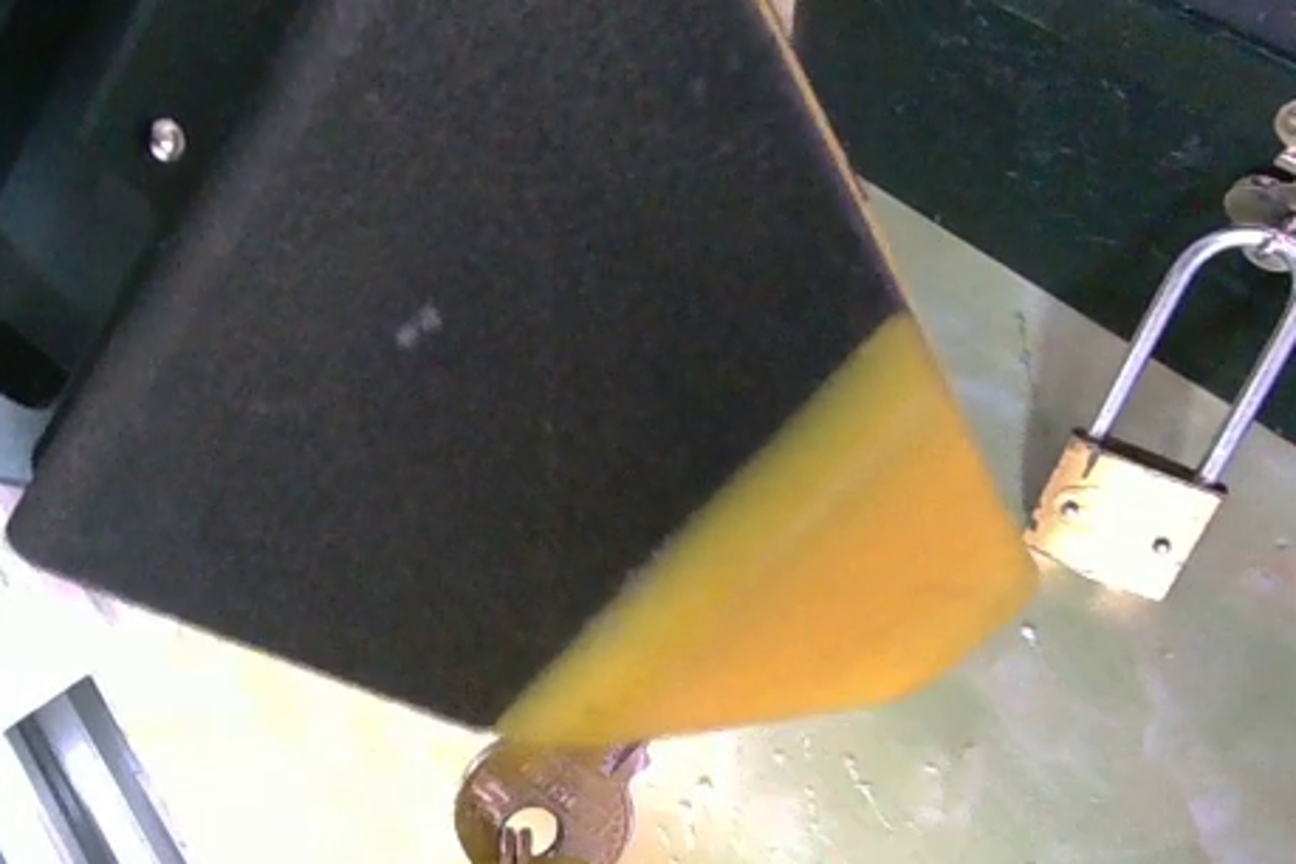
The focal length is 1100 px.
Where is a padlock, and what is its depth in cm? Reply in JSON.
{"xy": [1125, 515], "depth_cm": 21.7}
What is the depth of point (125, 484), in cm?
6.5
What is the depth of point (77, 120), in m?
0.071
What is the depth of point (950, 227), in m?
0.270
